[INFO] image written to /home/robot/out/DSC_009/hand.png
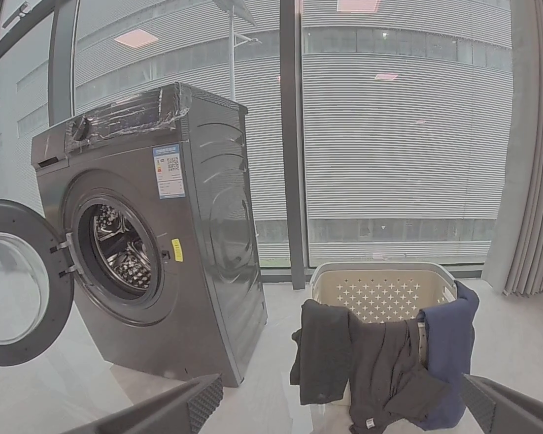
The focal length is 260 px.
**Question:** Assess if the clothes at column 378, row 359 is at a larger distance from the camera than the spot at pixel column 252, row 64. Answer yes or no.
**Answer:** no

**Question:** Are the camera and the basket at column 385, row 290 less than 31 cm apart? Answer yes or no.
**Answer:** no

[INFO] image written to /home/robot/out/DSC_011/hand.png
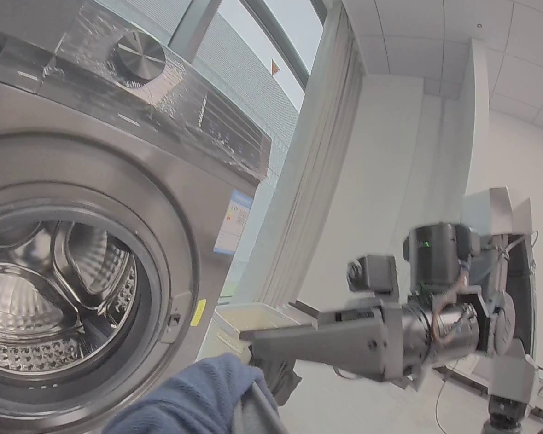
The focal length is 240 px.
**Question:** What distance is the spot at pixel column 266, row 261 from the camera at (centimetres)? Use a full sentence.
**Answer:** The camera sees the spot at pixel column 266, row 261 at a depth of 166.7 cm.

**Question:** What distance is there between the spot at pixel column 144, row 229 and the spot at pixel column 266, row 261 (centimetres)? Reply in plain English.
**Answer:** Straight-line distance, the spot at pixel column 144, row 229 to the spot at pixel column 266, row 261: 142.4 cm.

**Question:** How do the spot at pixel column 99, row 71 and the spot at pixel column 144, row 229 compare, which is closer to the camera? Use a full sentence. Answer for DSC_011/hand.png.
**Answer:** When the spot at pixel column 99, row 71 and the spot at pixel column 144, row 229 are compared by distance to the camera, the closer is the spot at pixel column 99, row 71.

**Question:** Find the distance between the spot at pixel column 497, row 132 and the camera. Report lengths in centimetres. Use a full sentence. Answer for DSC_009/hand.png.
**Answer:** Measured from the camera, the spot at pixel column 497, row 132 is 94.5 cm away.

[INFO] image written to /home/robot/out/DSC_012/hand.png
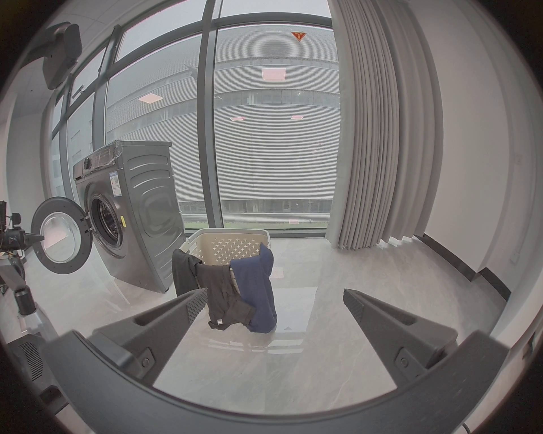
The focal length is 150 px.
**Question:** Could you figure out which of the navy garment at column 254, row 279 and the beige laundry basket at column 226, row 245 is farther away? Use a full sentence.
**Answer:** Between the navy garment at column 254, row 279 and the beige laundry basket at column 226, row 245, the one lying at greater depth is the beige laundry basket.

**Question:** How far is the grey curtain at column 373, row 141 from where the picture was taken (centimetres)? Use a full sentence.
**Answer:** In camera coordinates, the grey curtain at column 373, row 141 has a depth of 79.5 cm.

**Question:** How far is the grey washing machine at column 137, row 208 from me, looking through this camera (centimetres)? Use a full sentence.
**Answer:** The depth at the grey washing machine at column 137, row 208 is 53.3 cm.

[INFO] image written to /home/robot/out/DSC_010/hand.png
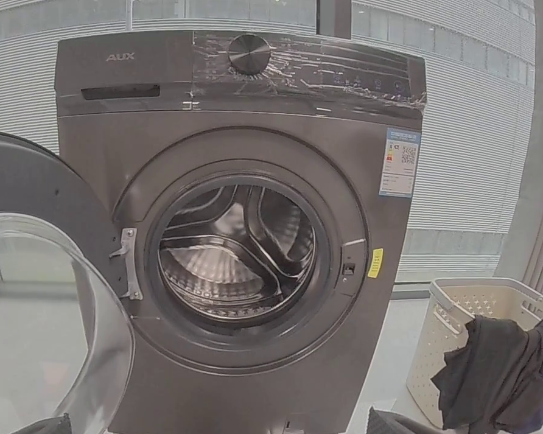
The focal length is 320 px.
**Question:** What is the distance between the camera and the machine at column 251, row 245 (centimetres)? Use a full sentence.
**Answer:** The z-distance from the camera to the machine at column 251, row 245 is 82.5 cm.

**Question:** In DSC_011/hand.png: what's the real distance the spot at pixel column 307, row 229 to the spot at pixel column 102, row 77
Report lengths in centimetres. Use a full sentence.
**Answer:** Going straight from the spot at pixel column 307, row 229 to the spot at pixel column 102, row 77 covers 204.2 cm.

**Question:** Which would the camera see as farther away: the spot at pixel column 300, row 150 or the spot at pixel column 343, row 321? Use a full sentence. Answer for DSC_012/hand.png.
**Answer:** Out of the spot at pixel column 300, row 150 and the spot at pixel column 343, row 321, the one further from the camera is the spot at pixel column 300, row 150.

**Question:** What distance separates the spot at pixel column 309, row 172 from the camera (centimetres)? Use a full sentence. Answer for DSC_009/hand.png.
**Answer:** The image puts the spot at pixel column 309, row 172 at a depth of 127.2 cm.

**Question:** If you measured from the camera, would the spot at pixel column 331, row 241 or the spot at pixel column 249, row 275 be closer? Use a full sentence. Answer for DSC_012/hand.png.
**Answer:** In the depth comparison of the spot at pixel column 331, row 241 and the spot at pixel column 249, row 275, the closer one is the spot at pixel column 249, row 275.

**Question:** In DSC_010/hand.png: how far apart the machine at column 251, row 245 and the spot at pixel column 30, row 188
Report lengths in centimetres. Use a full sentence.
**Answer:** The distance from the machine at column 251, row 245 to the spot at pixel column 30, row 188 is 59.3 cm.

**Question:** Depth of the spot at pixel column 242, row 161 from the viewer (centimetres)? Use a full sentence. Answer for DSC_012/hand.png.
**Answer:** The depth at the spot at pixel column 242, row 161 is 116.2 cm.

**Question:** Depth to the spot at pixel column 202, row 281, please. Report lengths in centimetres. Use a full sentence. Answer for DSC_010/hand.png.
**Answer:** The spot at pixel column 202, row 281 has a depth from the camera of 79.5 cm.

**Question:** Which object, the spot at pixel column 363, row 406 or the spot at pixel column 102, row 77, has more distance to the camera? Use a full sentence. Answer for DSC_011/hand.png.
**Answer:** Of the spot at pixel column 363, row 406 and the spot at pixel column 102, row 77, the camera is farther from the spot at pixel column 363, row 406.

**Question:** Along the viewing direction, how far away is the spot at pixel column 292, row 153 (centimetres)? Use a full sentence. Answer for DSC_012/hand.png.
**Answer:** In camera coordinates, the spot at pixel column 292, row 153 has a depth of 112.3 cm.

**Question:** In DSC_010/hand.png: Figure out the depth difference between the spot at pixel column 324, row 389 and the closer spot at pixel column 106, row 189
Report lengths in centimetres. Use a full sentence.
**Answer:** How much farther the spot at pixel column 324, row 389 is than the spot at pixel column 106, row 189 from the camera: 16.9 cm.

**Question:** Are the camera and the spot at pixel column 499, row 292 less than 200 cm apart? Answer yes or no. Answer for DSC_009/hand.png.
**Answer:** yes

